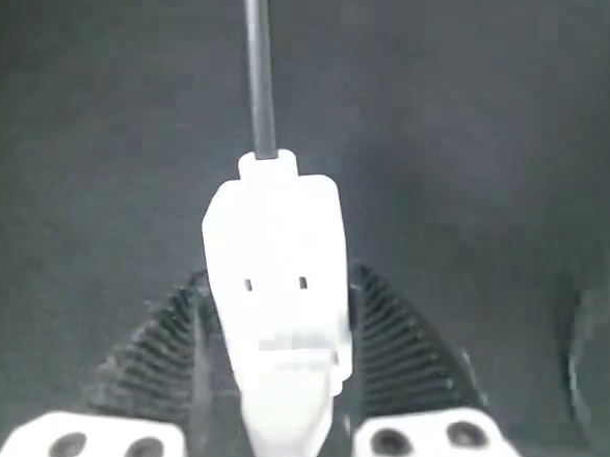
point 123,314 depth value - 17.3 cm
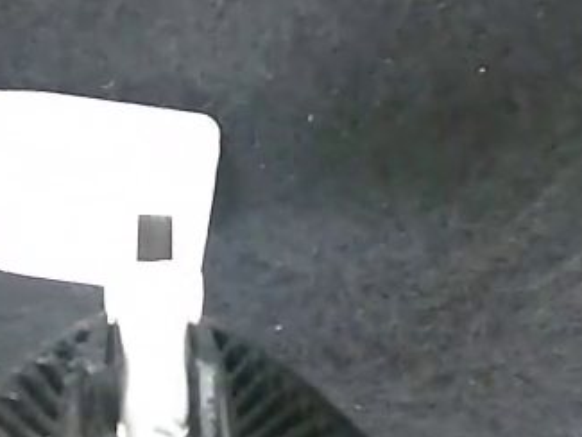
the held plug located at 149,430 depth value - 12.3 cm
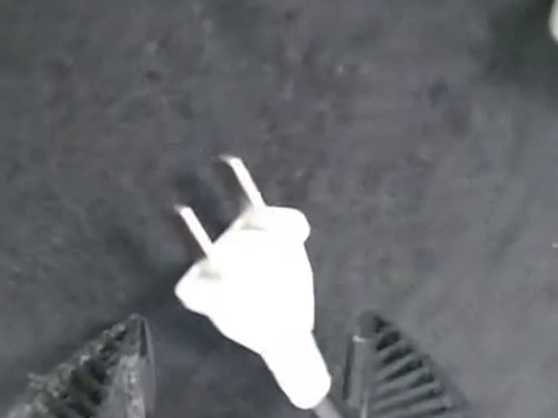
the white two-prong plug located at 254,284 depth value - 11.4 cm
